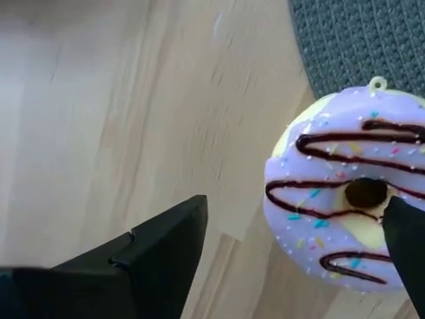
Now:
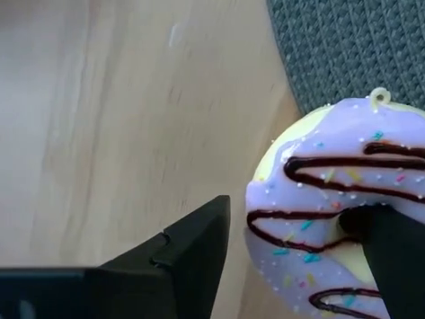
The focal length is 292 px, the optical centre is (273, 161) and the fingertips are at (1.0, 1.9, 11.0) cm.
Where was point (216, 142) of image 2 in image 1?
[246, 123]
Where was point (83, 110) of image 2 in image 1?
[137, 91]
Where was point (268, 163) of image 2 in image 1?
[283, 140]
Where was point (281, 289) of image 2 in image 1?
[295, 252]
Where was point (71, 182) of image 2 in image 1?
[124, 154]
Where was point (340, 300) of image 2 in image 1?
[347, 262]
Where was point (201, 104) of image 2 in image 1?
[235, 89]
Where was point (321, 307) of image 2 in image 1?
[330, 269]
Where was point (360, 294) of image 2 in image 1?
[364, 257]
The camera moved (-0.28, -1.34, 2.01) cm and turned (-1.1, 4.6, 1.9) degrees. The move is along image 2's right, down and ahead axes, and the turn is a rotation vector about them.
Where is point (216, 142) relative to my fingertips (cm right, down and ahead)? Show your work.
Same point in image 1: (246, 123)
Lens distortion: small
With the camera's turn undone = (246, 123) rotated by (1.1, -4.6, -1.9) degrees = (221, 118)
Shift in y = 118 − 142 = -24 px
Pixels from centre = 118 − 161 = -43 px
Depth = (focal length × move down − pixels from centre × move ahead) / shift = (292 × (-1.34) − (-43) × 2.01) / (-24) = (-391.28 − (-86.43)) / (-24) = -304.85 / (-24) = 12.7 cm
Right of the camera = (x − centre x) × depth / focal length = (216 − 273) × 12.7 / 292 = -2.5 cm
Down from the camera = (y − centre y) × depth / focal length = (142 − 161) × 12.7 / 292 = -0.8 cm
Offset = (right, down, depth) − fingertips = (-2.5, -0.8, 12.7) − (1.0, 1.9, 11.0) = (-3.5, -2.7, 1.7) cm
Between the fingers? no
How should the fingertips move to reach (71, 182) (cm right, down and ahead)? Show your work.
Same point in image 1: (124, 154)
Lens distortion: small
With the camera's turn undone = (124, 154) rotated by (1.1, -4.6, -1.9) degrees = (93, 154)
Shift in y = 154 − 182 = -28 px
Pixels from centre = 154 − 161 = -7 px
Depth = (focal length × move down − pixels from centre × move ahead) / shift = (292 × (-1.34) − (-7) × 2.01) / (-28) = (-391.28 − (-14.07)) / (-28) = -377.21 / (-28) = 13.5 cm
Right of the camera ≈ -9.5 cm
Down from the camera ≈ 1.0 cm
Offset = (right, down, depth) − fingertips = (-9.5, 1.0, 13.5) − (1.0, 1.9, 11.0) = (-10.5, -0.9, 2.5) cm
Between the fingers? no
